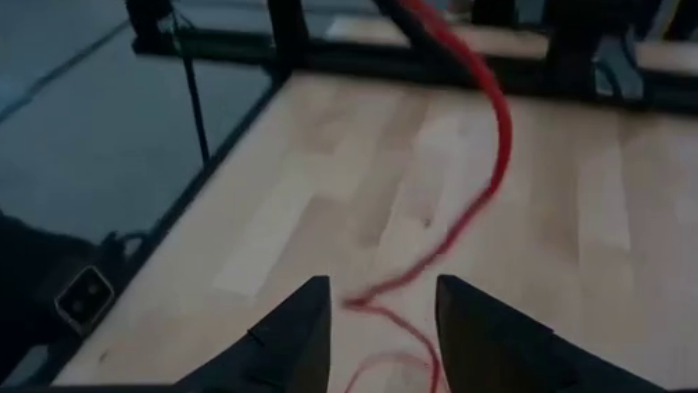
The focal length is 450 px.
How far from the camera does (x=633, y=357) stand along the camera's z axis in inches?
12.83

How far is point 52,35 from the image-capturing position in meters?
2.676

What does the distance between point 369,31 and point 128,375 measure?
0.584 m

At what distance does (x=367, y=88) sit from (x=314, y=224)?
251 mm

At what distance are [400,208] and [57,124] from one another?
84.02 inches

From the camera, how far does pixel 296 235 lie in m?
0.430

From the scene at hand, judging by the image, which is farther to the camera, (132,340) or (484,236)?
(484,236)

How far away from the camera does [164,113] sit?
2.042 m

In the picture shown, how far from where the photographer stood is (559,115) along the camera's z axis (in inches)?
21.40

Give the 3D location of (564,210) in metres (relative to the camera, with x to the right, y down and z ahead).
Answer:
(0.206, 0.014, 0.435)

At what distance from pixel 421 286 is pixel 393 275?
0.085ft

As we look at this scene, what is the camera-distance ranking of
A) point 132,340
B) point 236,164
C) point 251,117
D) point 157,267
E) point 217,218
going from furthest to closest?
1. point 251,117
2. point 236,164
3. point 217,218
4. point 157,267
5. point 132,340

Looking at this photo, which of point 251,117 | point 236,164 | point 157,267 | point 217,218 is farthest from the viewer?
point 251,117

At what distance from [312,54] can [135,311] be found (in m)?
0.430

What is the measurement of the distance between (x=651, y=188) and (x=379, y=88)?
0.334m

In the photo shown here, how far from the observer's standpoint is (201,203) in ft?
1.541

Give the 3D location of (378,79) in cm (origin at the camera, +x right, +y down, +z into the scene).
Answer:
(4.0, -15.9, 62.6)

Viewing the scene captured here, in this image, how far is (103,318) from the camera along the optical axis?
1.228 ft

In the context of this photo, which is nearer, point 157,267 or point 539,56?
point 157,267

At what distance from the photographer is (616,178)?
46.2 centimetres

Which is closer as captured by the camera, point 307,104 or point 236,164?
point 236,164

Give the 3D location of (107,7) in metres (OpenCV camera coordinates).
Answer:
(-1.575, -1.229, 2.941)

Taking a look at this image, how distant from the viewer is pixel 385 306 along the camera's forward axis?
36.9 cm
